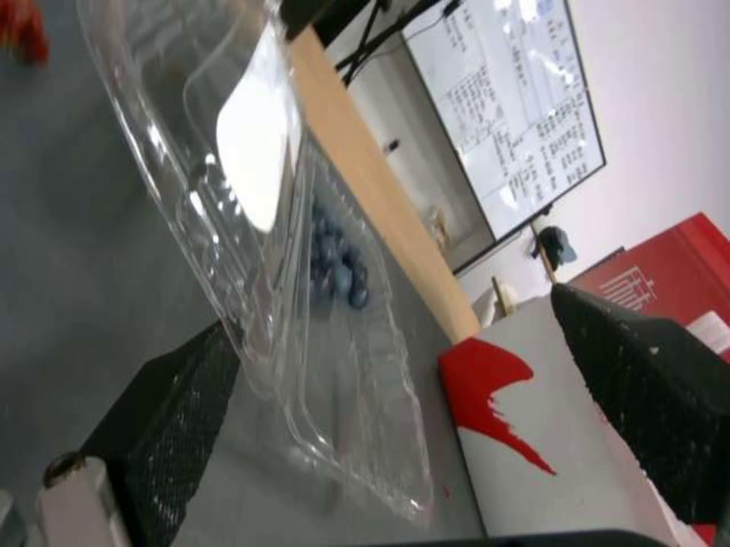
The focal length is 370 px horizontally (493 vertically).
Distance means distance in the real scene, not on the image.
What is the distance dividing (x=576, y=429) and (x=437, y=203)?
311.1cm

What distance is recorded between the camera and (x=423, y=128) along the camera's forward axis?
2938 millimetres

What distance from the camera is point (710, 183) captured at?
2.837m

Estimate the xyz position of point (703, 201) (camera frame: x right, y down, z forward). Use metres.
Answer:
(2.796, -0.475, 2.910)

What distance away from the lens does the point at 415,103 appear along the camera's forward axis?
2.826 m

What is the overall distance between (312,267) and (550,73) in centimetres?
270.9

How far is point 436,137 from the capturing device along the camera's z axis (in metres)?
2.988

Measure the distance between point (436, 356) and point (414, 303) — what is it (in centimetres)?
5.7

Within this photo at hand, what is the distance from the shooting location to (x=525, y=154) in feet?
8.854

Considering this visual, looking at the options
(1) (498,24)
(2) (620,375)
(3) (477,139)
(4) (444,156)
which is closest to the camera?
(2) (620,375)

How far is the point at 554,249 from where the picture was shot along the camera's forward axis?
293.5cm

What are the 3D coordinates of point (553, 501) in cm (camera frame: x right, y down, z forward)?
(18.3, 15.7, 34.2)

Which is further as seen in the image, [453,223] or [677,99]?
[453,223]

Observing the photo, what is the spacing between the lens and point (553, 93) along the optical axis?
2.465 m

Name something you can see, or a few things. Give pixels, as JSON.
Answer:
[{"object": "raised lid", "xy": [252, 153]}]

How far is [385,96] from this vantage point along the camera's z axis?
9.163ft

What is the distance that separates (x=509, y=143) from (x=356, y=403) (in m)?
2.763

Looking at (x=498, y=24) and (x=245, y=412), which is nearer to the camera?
(x=245, y=412)
